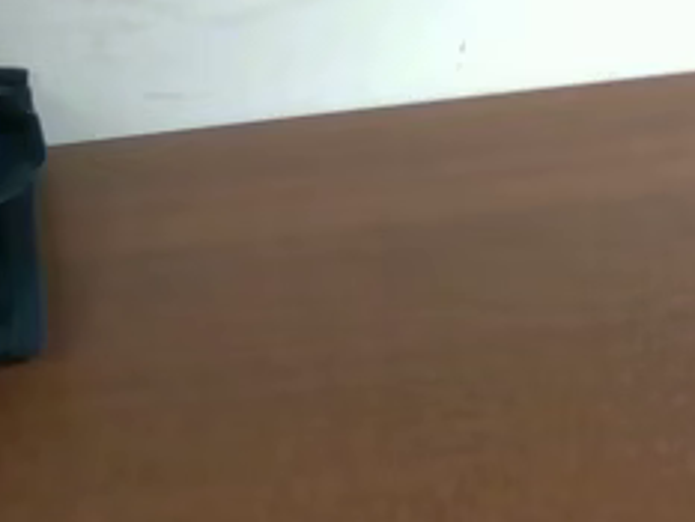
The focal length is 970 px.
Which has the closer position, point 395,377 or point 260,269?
point 395,377

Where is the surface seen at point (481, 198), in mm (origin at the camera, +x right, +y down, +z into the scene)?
(69, -33, 523)

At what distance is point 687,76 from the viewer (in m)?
0.642

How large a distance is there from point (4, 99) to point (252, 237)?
14.4 cm

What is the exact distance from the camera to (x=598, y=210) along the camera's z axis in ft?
1.649

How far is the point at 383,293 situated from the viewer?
0.449 metres

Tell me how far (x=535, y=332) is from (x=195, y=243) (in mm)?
182

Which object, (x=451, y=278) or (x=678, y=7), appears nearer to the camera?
(x=451, y=278)

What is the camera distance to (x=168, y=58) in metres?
0.604

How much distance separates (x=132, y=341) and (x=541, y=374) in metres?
0.176

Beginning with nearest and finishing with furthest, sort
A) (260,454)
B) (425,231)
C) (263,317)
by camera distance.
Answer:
(260,454) → (263,317) → (425,231)

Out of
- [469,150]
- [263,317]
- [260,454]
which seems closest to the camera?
[260,454]

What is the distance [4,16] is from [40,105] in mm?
61

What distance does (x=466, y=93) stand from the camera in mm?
638

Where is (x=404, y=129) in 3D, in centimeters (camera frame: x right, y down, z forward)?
(3.3, -8.1, 60.6)

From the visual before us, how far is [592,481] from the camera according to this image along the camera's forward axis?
34.4cm

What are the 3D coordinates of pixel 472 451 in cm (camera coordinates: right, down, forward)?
(4.4, 6.9, 35.7)

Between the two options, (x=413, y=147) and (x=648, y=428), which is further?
(x=413, y=147)

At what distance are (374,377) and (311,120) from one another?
268mm

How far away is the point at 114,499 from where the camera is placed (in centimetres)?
34.4

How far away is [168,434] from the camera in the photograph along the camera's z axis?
0.374 m

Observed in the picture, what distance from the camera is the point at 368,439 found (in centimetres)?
36.6

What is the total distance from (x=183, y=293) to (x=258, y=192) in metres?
0.107
